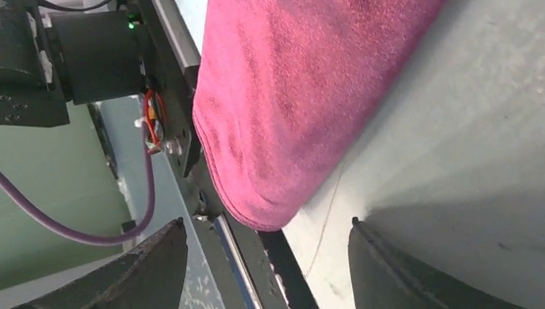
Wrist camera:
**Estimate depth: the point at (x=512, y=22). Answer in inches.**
It's roughly 3.4in from the lens.

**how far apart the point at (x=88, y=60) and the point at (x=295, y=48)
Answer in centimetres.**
Somewhere around 21.3cm.

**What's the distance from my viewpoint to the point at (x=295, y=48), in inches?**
Its depth is about 5.0in.

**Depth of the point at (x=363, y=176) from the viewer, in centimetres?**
It's about 14.2cm away.

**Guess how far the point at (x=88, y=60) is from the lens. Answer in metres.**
Roughly 0.291m.

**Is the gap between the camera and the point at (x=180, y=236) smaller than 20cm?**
Yes.

